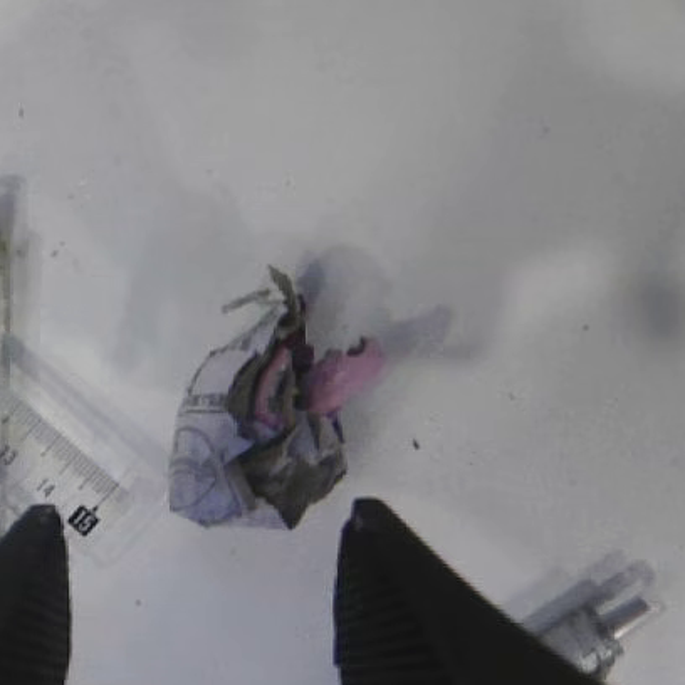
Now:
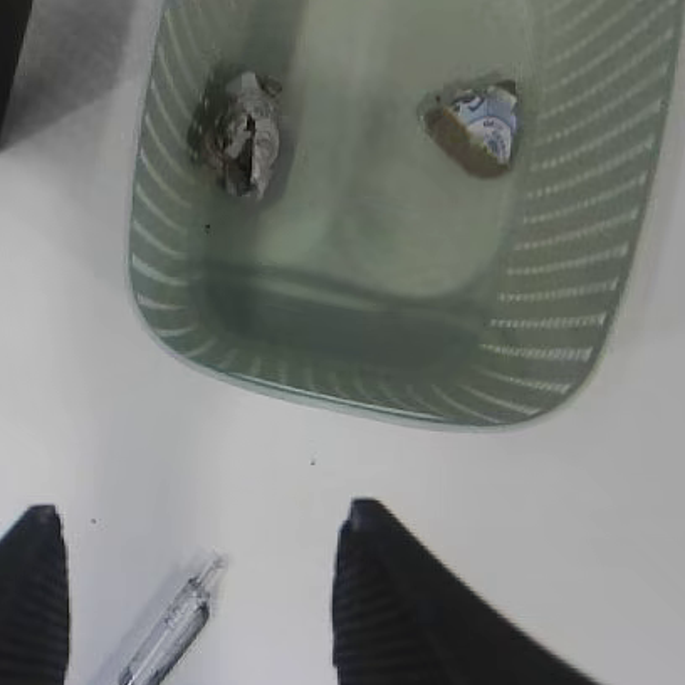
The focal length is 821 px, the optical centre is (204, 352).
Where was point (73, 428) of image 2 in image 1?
[433, 253]
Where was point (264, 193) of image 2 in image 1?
out of view
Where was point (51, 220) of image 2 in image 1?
out of view
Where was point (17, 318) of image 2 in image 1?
out of view
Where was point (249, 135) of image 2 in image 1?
out of view
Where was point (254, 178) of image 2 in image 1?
out of view
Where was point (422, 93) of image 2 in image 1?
out of view
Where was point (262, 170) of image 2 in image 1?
out of view
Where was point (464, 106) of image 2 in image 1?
out of view
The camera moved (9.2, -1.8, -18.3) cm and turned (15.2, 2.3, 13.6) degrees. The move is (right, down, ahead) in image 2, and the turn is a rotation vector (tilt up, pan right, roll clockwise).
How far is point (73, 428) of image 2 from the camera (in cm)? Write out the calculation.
Match in image 1: (433, 253)
Lens distortion: small
Without the rotation = (433, 253) rotated by (-15.2, -2.3, -13.6) degrees = (393, 423)
Parallax in x = 393 - 73 = 320 px
Pixels from centre = 393 - 204 = 189 px
Depth = (focal length * move right - pixels from centre * move ahead) / parallax = (821 * 9.2 - 189 * (-18.3)) / 320 = (7553.2 - (-3458.7)) / 320 = 11011.9 / 320 = 34.4 cm
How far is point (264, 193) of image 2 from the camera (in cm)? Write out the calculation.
Match in image 1: out of view, so can't triangulate
Estimated depth: about 33.8 cm
